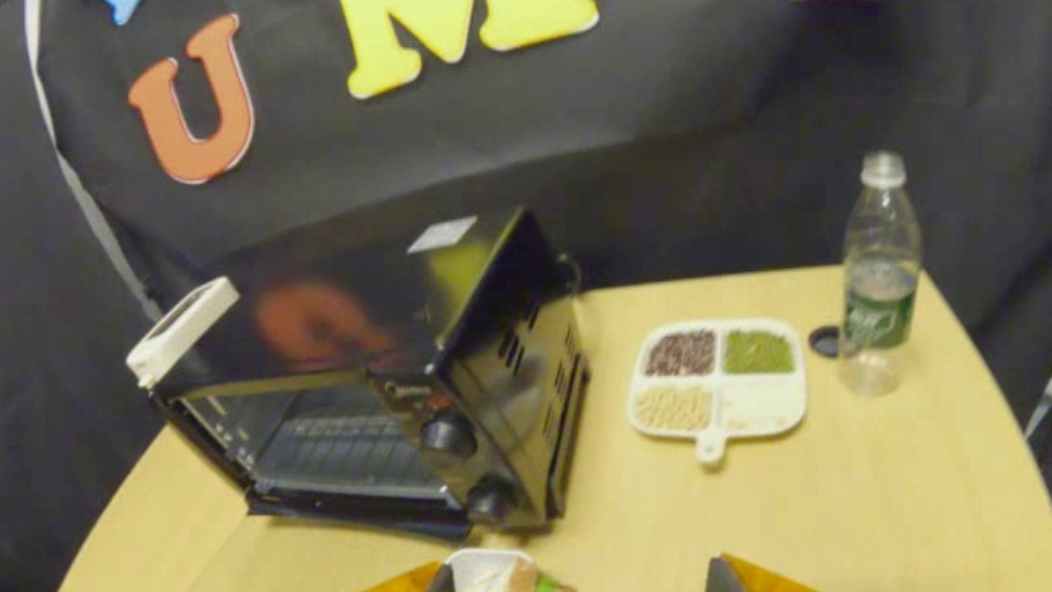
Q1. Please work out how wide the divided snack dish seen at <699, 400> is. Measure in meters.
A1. 0.161 m

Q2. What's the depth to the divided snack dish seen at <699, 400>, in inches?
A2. 17.7 in

